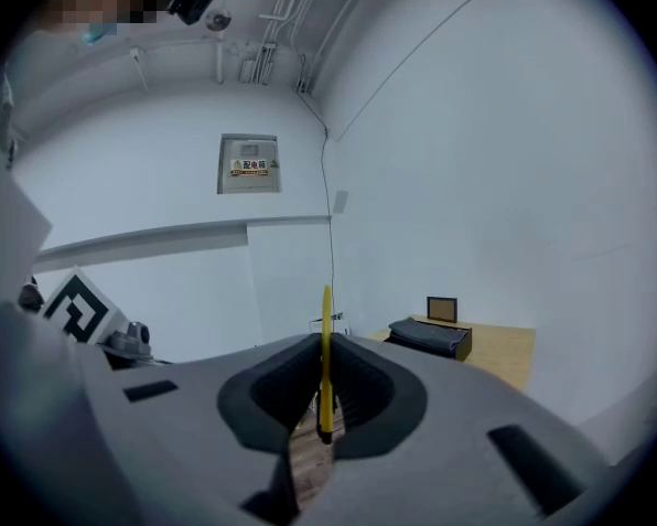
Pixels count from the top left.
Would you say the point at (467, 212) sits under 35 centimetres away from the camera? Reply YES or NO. NO
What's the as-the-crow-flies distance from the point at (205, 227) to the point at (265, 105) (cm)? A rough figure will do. 125 centimetres
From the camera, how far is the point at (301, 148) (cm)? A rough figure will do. 123 centimetres
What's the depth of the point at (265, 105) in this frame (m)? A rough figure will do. 1.11 metres
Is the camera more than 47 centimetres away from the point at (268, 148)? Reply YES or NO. YES
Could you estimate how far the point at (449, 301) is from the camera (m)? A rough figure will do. 0.65 metres
